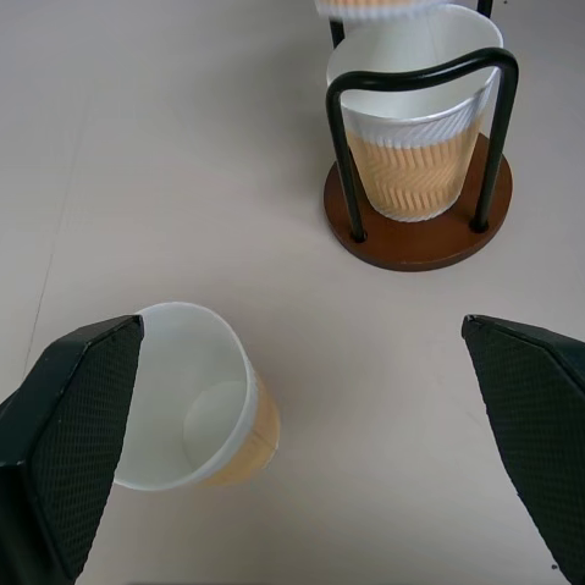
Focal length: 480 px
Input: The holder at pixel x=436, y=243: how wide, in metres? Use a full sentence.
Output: Side to side, the width of the holder at pixel x=436, y=243 is about 0.078 m.
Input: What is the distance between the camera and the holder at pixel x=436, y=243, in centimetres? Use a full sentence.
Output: From the lens, the holder at pixel x=436, y=243 is about 26.3 cm away.
